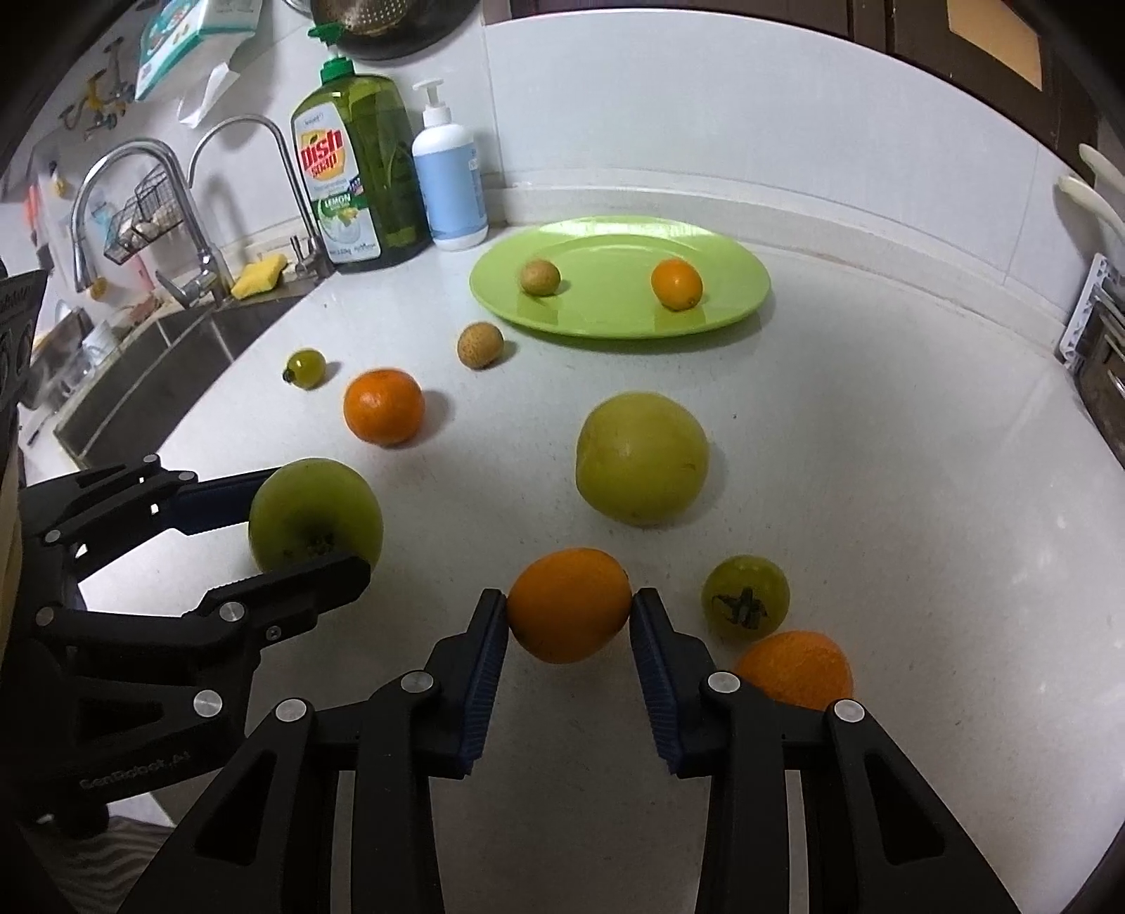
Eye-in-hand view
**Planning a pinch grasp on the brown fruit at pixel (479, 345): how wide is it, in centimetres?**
It measures about 3 centimetres.

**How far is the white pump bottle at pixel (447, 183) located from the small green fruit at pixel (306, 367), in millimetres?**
That's roughly 226 millimetres.

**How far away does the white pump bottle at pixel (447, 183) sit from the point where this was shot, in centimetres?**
32 centimetres from the camera.

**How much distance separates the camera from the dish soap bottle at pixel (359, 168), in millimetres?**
Around 289 millimetres.

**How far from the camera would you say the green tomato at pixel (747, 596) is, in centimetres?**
Close to 12 centimetres.

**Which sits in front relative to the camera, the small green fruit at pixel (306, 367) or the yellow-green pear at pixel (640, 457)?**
The nearer one is the yellow-green pear.

